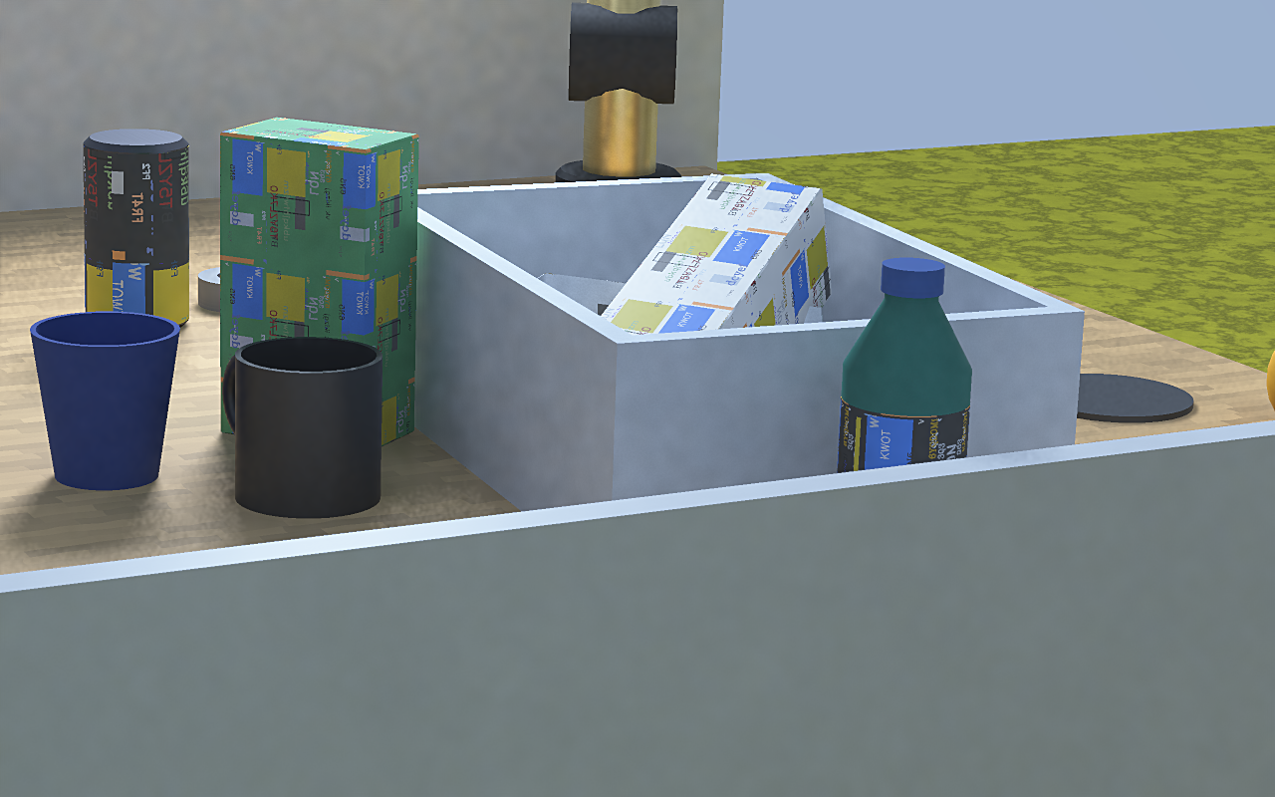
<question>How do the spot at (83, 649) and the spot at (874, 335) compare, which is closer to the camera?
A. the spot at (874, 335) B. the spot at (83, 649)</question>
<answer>B. the spot at (83, 649)</answer>
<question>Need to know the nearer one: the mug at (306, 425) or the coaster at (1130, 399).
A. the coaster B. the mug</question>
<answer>B. the mug</answer>
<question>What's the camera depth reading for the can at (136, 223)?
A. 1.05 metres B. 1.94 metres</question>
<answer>B. 1.94 metres</answer>
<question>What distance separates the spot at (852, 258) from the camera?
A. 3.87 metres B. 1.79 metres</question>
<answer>B. 1.79 metres</answer>
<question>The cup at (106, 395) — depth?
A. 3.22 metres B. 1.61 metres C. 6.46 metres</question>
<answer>B. 1.61 metres</answer>
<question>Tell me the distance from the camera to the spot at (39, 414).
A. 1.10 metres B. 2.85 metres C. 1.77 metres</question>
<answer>C. 1.77 metres</answer>
